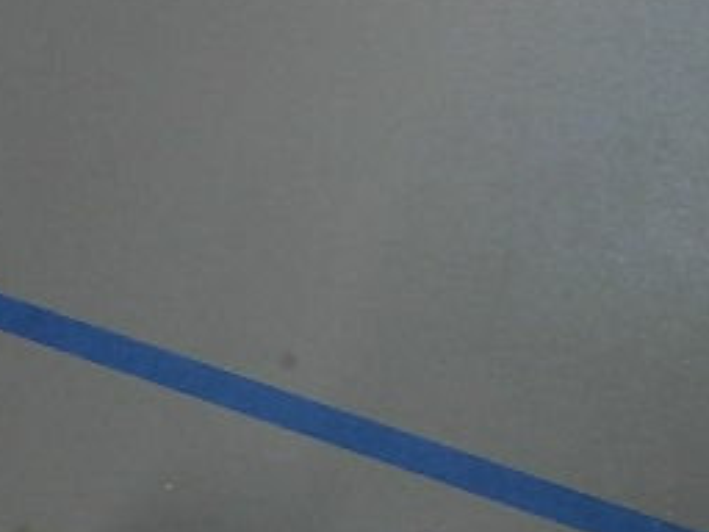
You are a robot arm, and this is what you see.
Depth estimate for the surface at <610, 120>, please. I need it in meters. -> 0.390 m
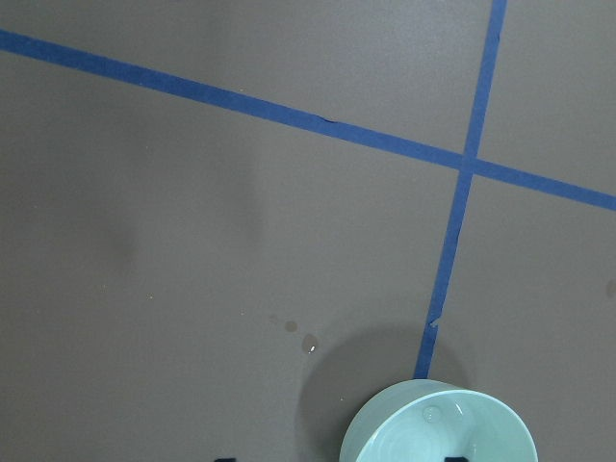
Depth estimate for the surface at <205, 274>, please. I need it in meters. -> 0.254 m
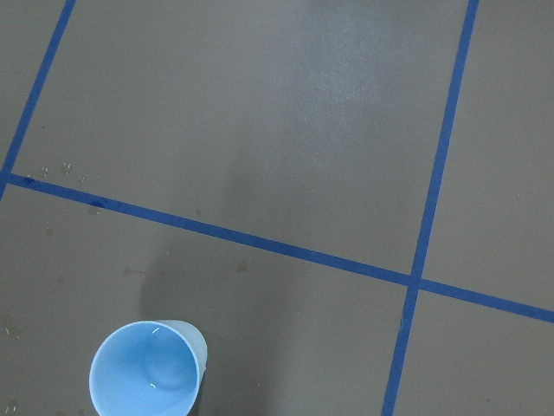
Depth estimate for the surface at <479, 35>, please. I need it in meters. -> 0.392 m
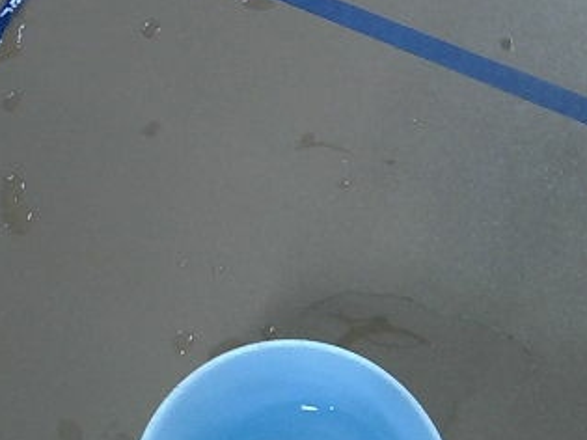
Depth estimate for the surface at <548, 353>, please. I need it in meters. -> 0.282 m
